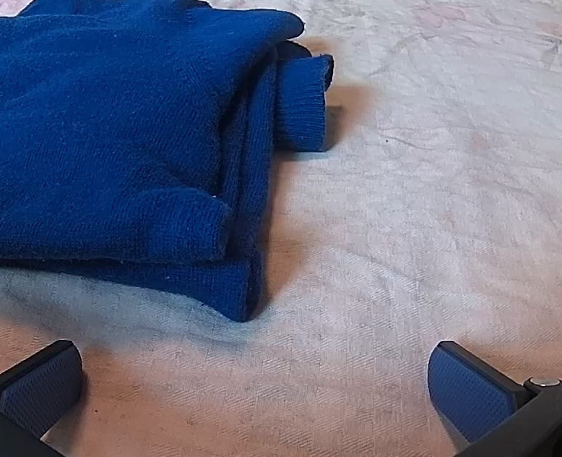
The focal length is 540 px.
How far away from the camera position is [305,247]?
0.182 meters

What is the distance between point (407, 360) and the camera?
0.481 ft

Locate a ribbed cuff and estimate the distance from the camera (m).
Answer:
[308, 100], 0.226 m

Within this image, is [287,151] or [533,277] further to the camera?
[287,151]

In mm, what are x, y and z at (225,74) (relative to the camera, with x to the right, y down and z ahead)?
(-22, -63, 213)

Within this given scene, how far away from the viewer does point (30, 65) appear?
0.743 ft

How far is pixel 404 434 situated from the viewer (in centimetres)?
12.8

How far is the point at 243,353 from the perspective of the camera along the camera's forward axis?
0.148 meters

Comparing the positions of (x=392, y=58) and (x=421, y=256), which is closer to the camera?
(x=421, y=256)

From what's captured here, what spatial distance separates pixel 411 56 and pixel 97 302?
0.856ft

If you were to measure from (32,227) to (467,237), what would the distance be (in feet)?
0.484

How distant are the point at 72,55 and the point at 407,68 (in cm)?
19.5

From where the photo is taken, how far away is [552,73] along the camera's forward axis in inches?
12.98

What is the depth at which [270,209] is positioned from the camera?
0.198 meters

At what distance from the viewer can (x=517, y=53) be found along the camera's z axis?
1.159 feet

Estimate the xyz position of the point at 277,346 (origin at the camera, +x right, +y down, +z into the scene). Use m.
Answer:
(-0.001, 0.033, 0.150)

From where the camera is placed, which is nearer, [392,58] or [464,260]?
[464,260]

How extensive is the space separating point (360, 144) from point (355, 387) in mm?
126
